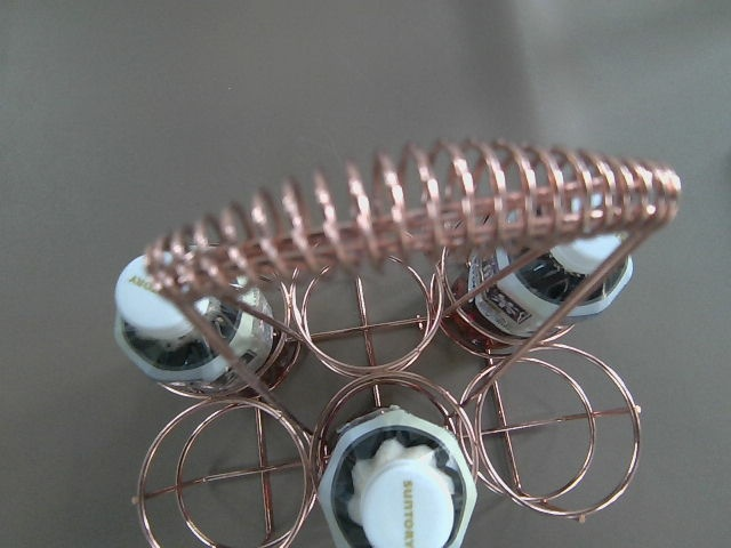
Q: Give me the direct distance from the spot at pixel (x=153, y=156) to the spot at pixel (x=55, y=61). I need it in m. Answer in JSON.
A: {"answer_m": 0.139}
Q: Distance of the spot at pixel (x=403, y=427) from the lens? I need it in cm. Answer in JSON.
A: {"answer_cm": 21.7}
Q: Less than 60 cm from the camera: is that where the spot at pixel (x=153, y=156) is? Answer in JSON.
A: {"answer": true}
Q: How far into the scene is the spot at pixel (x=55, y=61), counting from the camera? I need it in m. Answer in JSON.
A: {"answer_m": 0.474}
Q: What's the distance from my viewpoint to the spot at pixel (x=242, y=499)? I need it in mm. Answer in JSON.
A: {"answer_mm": 371}
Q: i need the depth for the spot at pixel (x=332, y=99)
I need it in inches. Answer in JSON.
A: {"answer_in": 18.3}
